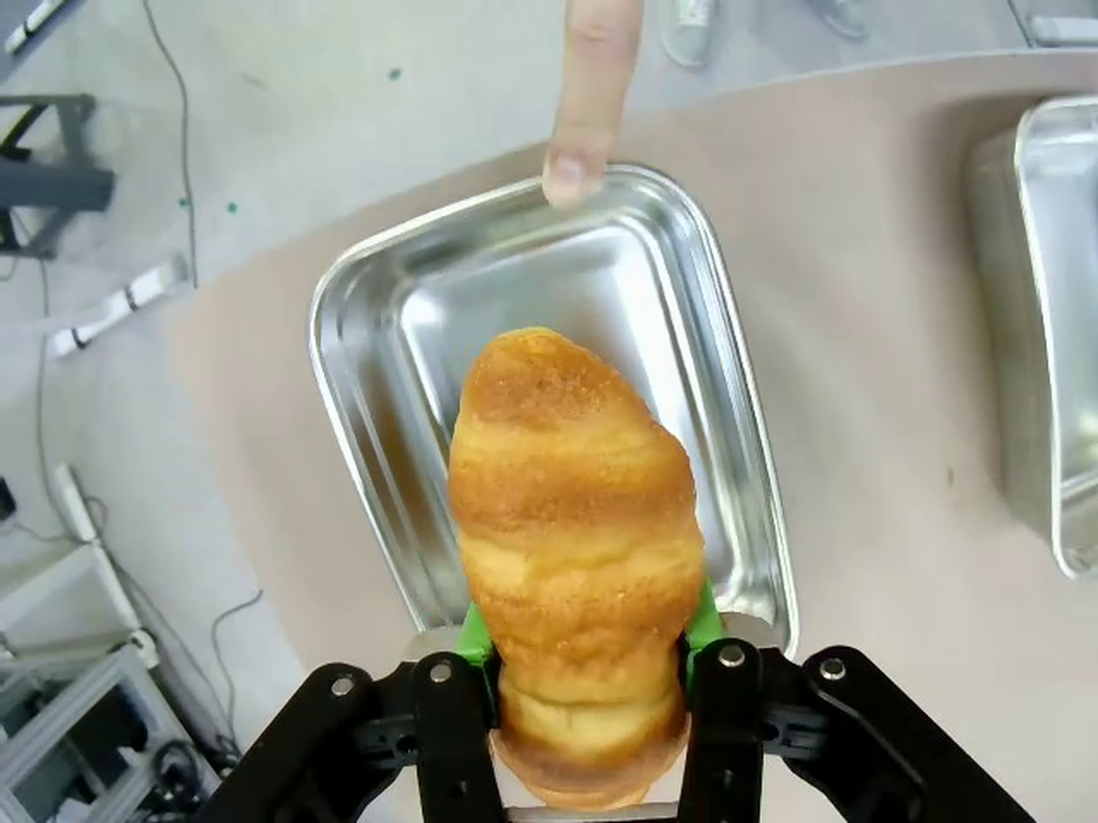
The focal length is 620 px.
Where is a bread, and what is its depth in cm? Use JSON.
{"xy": [575, 513], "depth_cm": 10.6}
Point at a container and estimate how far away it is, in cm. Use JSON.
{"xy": [661, 319], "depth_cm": 21.7}
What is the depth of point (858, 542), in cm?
24.0
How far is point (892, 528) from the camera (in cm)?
23.8
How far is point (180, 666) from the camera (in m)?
1.45
